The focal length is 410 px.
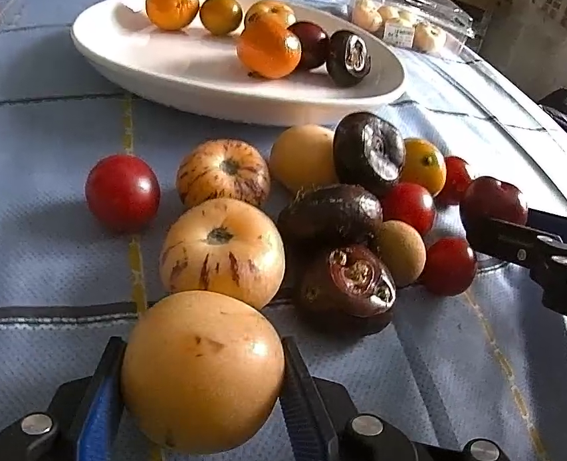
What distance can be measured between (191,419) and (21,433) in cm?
3.9

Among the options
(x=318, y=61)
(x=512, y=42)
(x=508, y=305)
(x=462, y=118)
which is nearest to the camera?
(x=508, y=305)

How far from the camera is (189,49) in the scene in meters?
0.305

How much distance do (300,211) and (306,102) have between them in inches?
3.05

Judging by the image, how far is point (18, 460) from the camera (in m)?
0.054

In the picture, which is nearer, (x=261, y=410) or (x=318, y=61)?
(x=261, y=410)

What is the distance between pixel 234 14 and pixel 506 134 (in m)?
0.288

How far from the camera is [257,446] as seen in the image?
0.120 metres

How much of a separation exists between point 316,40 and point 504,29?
166.3cm

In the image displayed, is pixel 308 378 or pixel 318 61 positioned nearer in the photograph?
pixel 308 378

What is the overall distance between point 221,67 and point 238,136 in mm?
88

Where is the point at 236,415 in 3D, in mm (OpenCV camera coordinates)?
(-10, 44, 89)

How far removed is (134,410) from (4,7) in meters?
0.502

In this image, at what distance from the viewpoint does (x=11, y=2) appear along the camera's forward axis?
36.8 centimetres

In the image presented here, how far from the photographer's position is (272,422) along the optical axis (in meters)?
0.128

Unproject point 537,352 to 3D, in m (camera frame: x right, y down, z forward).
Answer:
(0.137, 0.060, 0.178)

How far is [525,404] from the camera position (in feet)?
0.509

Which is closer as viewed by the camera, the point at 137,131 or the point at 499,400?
the point at 499,400

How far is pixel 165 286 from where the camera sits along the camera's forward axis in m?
0.140

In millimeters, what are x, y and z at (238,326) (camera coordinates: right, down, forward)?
(-11, 24, 99)

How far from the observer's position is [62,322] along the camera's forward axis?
5.14 inches

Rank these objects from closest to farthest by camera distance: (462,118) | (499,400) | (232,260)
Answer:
(232,260), (499,400), (462,118)

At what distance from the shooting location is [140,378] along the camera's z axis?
0.090 metres
